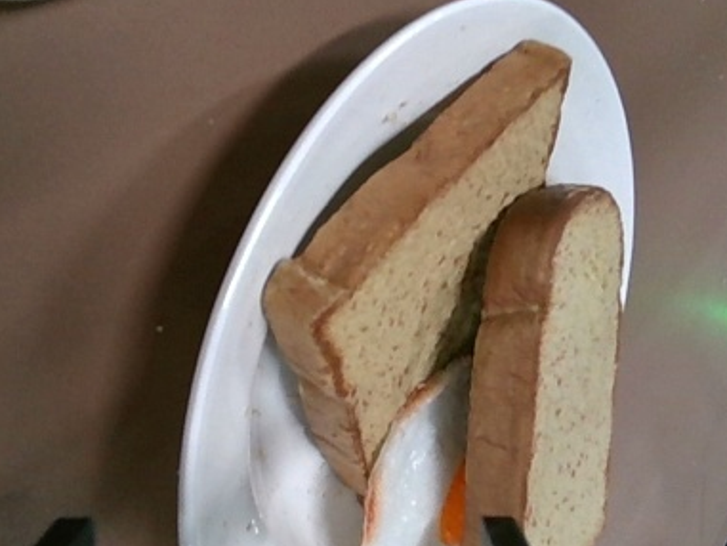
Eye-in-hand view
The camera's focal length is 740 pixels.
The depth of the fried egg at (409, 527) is 219 millimeters.
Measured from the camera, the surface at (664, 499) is 558 millimeters away.
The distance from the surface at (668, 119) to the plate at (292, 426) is 297 millimeters.
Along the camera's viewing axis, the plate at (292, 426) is 195 millimeters out.
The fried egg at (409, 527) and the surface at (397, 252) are 93 millimeters apart.
